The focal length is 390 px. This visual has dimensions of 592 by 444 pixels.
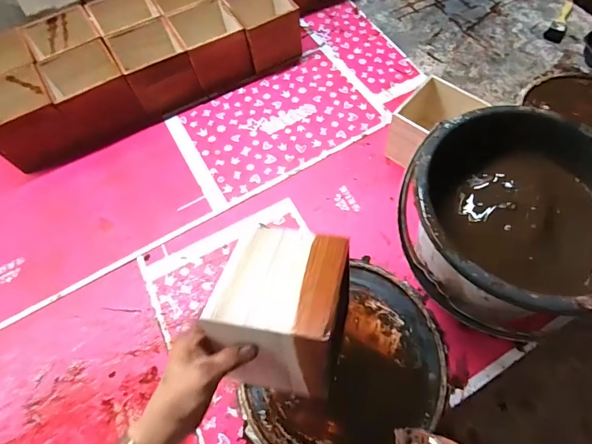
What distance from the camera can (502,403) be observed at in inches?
43.27

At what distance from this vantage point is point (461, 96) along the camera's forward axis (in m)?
0.66

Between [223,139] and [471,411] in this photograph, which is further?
[471,411]

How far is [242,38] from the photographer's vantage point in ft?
2.54

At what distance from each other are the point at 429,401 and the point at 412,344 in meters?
0.08

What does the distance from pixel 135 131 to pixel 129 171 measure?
11.3 cm

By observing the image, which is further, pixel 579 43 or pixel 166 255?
pixel 579 43

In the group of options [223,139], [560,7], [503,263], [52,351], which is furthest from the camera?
[560,7]

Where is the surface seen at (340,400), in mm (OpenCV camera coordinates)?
(66, 250, 575)

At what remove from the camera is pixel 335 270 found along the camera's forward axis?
406 millimetres

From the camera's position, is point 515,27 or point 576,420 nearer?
point 515,27

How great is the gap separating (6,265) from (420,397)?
700mm

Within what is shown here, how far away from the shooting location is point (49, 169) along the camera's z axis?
0.76 metres

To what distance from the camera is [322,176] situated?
735 millimetres

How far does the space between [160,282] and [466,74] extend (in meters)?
0.76

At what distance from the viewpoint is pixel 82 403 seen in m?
0.61

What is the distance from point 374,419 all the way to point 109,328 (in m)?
0.43

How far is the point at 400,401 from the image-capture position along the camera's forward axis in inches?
22.15

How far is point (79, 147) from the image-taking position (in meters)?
0.77

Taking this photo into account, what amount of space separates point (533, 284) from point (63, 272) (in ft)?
2.42

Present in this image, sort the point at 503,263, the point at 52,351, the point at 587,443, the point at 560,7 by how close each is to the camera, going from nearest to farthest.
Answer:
the point at 503,263, the point at 52,351, the point at 560,7, the point at 587,443

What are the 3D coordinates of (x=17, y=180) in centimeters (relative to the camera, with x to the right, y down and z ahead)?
(-50.8, -8.2, 74.1)

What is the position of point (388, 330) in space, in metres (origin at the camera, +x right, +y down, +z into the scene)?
(0.144, 0.162, 0.598)
